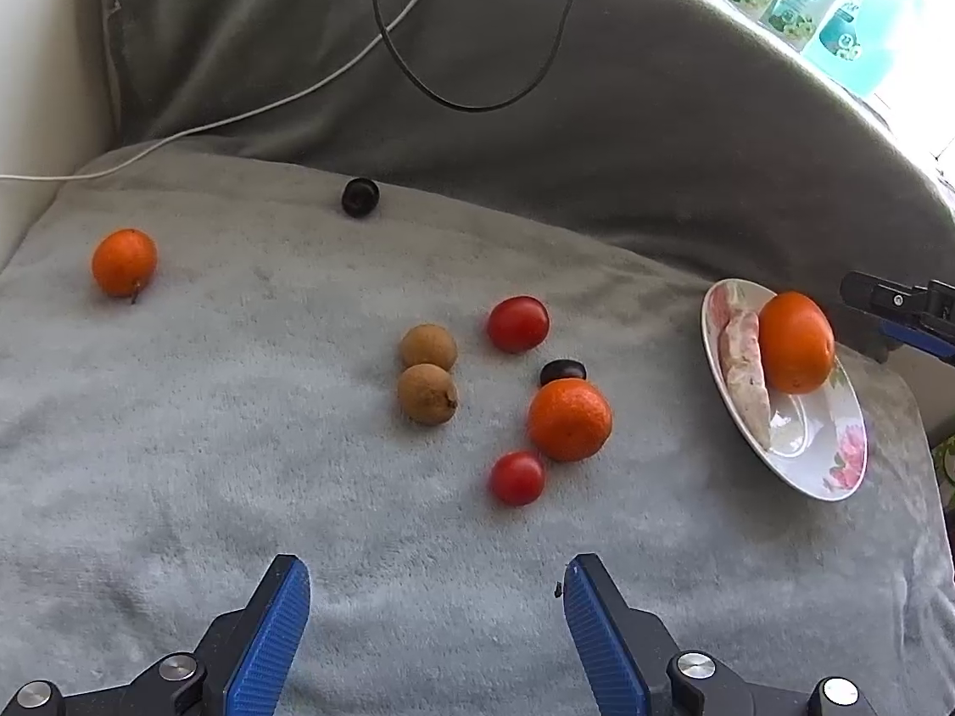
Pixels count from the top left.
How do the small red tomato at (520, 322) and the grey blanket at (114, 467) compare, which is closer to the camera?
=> The grey blanket.
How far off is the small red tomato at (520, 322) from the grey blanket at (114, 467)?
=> 21.4 cm.
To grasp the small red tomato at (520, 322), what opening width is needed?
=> 3.4 cm.
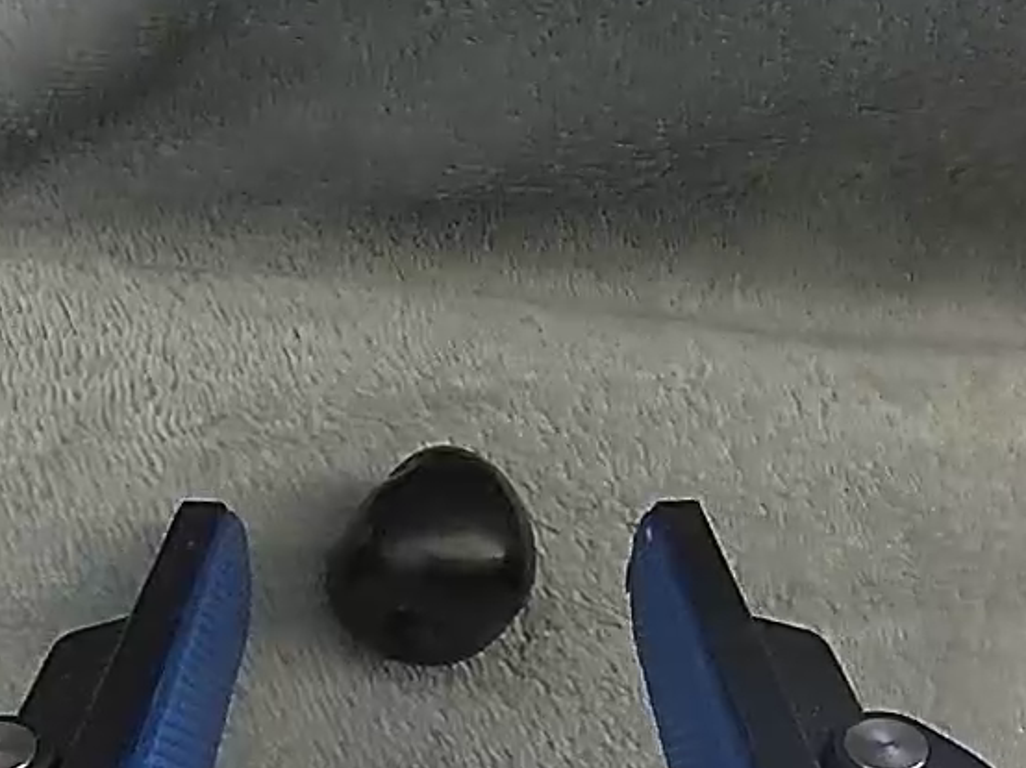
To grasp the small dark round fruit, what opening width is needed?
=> 2.4 cm.
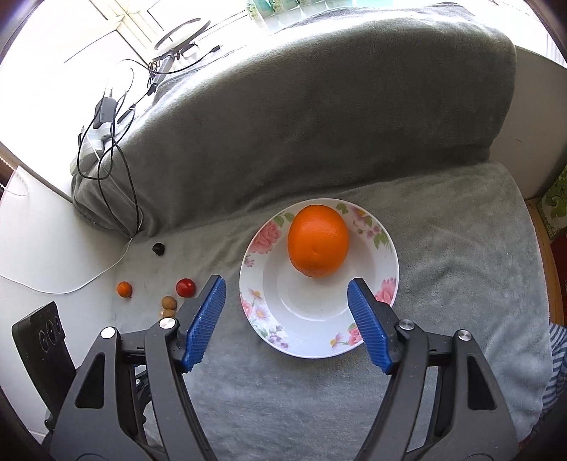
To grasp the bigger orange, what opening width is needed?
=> 6.2 cm.
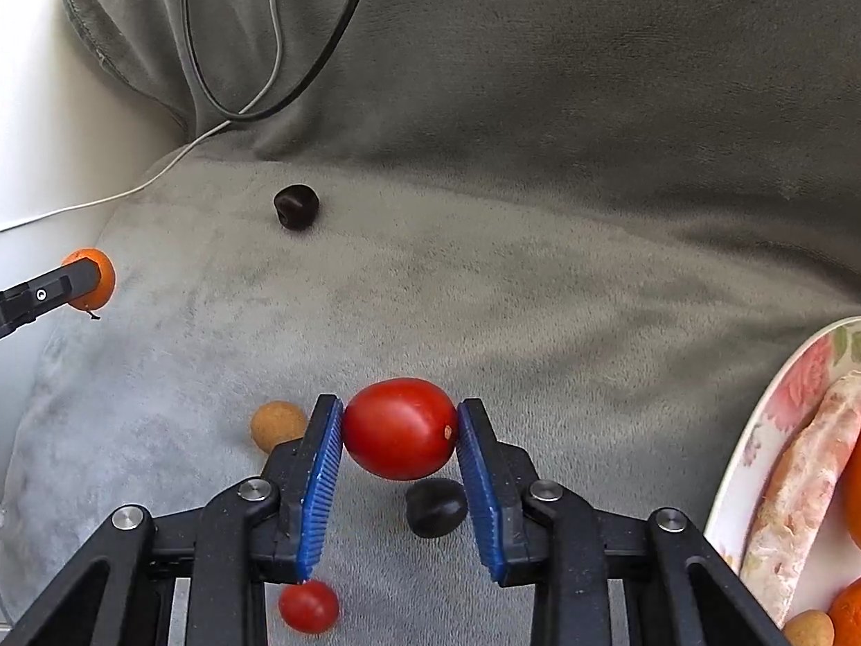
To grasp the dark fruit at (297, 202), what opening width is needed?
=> 2.3 cm.
